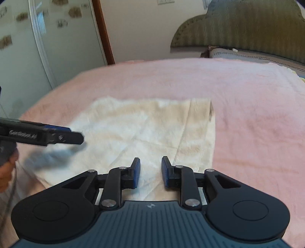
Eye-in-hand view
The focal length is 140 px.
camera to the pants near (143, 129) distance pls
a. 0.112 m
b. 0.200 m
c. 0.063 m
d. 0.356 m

b. 0.200 m

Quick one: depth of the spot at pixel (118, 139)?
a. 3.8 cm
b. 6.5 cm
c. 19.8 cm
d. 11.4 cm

c. 19.8 cm

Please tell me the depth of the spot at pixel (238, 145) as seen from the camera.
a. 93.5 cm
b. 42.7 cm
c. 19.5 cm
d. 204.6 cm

c. 19.5 cm

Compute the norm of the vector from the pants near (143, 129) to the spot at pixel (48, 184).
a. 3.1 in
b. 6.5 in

b. 6.5 in

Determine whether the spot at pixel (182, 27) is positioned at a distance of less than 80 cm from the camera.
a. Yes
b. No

b. No

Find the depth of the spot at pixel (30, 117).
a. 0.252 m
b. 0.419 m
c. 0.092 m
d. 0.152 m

b. 0.419 m

